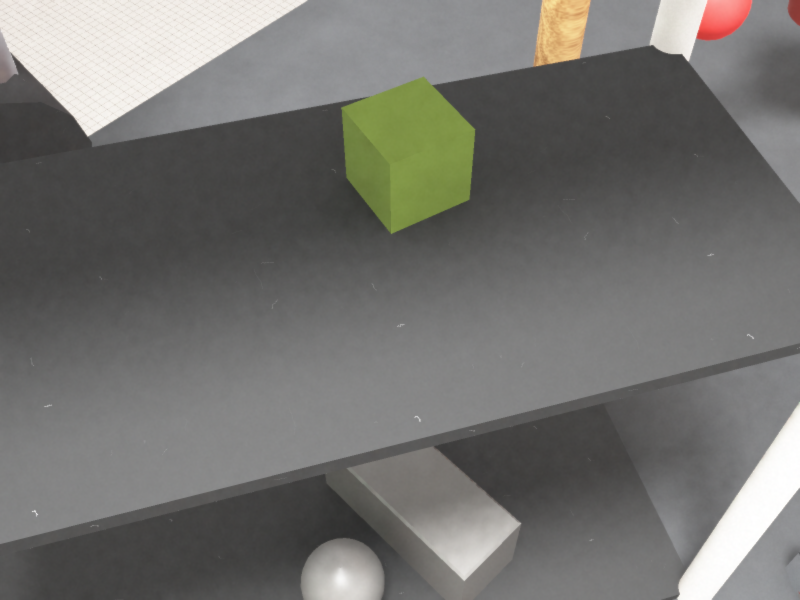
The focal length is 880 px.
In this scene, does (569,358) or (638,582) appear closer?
(569,358)

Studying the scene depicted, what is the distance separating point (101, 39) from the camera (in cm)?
219.9

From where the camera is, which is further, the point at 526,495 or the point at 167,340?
the point at 526,495

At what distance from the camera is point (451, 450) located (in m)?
0.517

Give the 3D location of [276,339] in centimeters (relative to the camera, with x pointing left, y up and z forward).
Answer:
(3.9, -1.2, 27.5)

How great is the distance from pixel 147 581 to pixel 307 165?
0.878ft

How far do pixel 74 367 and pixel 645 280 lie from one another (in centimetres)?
18.4

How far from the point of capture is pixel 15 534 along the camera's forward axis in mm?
235

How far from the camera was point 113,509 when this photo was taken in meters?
0.240

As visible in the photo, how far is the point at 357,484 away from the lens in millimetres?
460

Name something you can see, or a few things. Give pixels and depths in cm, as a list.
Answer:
- cube (408,153): 28.0 cm
- block (432,519): 43.8 cm

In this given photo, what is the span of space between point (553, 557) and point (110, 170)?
1.012 feet

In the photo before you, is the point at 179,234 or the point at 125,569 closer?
the point at 179,234

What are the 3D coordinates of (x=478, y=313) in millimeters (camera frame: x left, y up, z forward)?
(-25, -4, 281)

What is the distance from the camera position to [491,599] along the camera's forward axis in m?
0.463

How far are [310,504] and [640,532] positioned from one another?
0.606ft

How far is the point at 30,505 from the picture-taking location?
9.46 inches

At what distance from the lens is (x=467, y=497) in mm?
446
